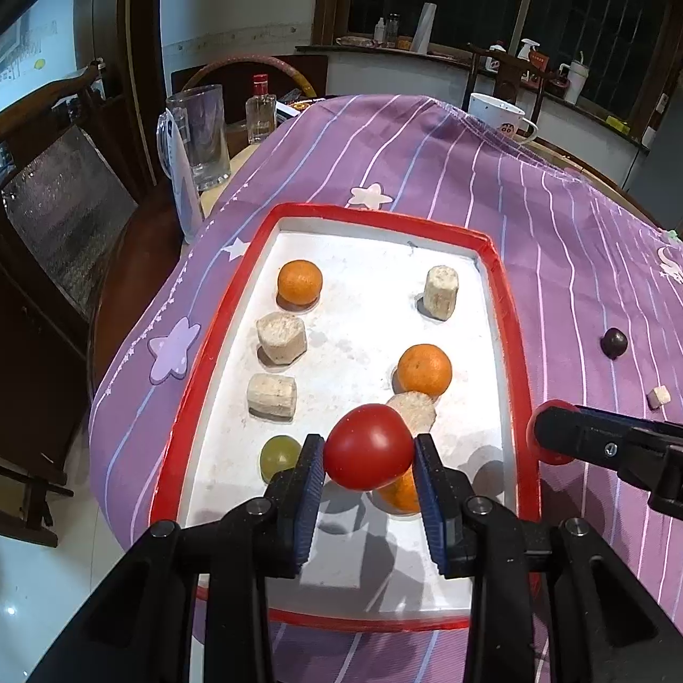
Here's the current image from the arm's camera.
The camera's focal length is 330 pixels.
A hand reaching in from which edge of the photo is less likely to knock the purple striped cloth at column 584, row 265, left or right?
left
If the camera's view of one object were obstructed by the other after lining them up, which would be doing the obstructing, the white mug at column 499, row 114 or the red tomato at column 369, row 447?
the red tomato
Would nudging the camera rightward bring the white mug closer to the middle of the view?
yes
Which direction should the red tomato at column 369, row 447 be nudged, left or right, to bring it sideways toward the white mug in the picture?
right
Suppose a radar at the camera lens pinged once. Would the echo off the red tomato at column 369, row 447 arrive after the echo off the white mug?
no
